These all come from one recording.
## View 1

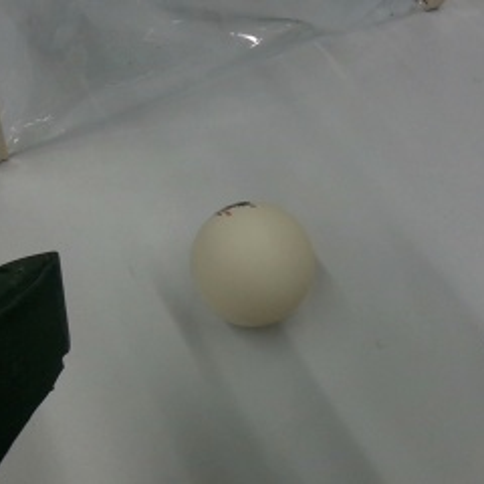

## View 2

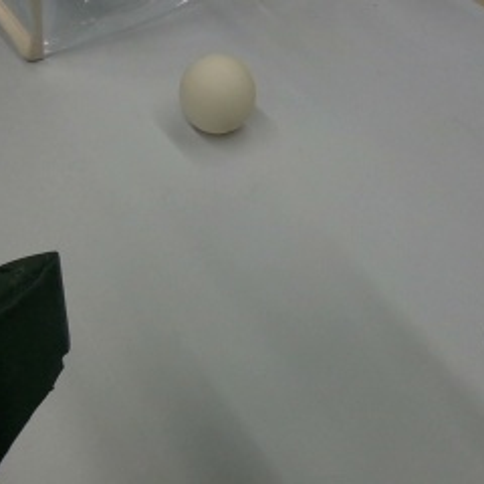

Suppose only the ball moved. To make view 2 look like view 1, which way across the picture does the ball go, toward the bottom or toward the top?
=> toward the bottom
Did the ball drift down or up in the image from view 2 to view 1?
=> down
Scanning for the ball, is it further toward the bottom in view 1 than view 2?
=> yes
